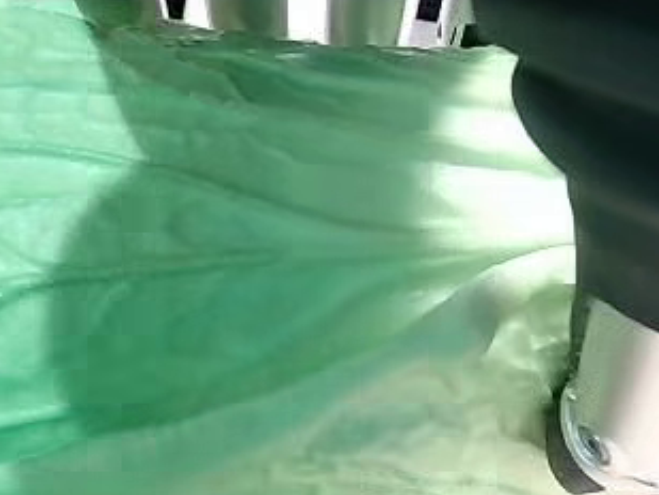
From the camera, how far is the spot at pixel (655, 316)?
7.2cm
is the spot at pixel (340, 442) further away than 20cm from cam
No
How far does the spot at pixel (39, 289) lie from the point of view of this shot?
10.5cm
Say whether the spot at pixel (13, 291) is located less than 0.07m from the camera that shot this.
No
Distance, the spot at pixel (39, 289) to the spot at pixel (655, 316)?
8.7cm
